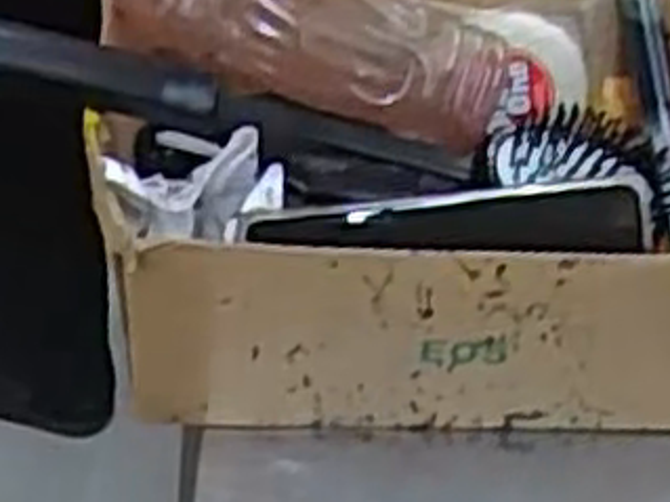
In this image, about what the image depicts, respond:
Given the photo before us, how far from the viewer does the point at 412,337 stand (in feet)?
1.872

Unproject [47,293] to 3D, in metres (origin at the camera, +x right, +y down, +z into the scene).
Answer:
(-0.278, 0.041, 1.402)

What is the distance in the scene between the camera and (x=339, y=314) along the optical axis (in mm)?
559

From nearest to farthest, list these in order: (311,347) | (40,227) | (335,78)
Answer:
(311,347) < (335,78) < (40,227)

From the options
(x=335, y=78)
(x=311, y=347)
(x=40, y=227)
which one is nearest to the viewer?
(x=311, y=347)

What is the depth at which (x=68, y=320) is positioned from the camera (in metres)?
1.412

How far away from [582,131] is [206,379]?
0.672ft

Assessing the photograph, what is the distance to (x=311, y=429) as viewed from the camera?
2.009ft

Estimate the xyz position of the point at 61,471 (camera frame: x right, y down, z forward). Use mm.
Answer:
(-275, 222, 1461)

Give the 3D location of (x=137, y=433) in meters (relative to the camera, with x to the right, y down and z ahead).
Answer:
(-0.192, 0.178, 1.419)

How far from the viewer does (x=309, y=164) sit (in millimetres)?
612

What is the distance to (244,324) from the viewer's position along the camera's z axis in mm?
562

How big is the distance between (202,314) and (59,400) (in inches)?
37.47

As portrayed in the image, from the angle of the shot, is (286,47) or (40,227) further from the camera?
(40,227)

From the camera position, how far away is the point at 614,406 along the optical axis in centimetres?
61.0

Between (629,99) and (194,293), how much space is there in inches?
10.11

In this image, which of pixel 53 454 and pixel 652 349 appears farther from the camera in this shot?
pixel 53 454

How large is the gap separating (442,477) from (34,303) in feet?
2.878

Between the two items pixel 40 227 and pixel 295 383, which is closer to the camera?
pixel 295 383

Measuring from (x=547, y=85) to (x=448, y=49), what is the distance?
0.061 meters

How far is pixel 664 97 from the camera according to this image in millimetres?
669

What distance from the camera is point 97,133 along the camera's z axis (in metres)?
0.593

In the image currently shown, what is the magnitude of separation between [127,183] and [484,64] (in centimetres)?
18.0
